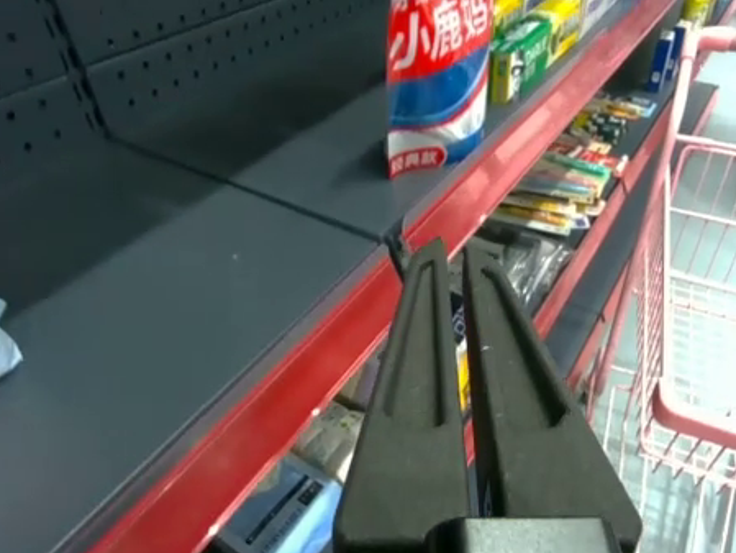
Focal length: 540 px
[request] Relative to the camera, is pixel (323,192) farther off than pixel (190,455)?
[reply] yes
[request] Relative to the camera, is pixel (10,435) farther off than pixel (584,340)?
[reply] no
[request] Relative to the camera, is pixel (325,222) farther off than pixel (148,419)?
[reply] yes
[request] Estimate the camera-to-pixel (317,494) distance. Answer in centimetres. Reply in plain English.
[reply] From where the picture was taken, pixel (317,494) is about 58.5 cm away.
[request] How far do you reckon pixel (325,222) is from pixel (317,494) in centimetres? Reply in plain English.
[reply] Taking depth into account, pixel (325,222) and pixel (317,494) are 35.6 cm apart.
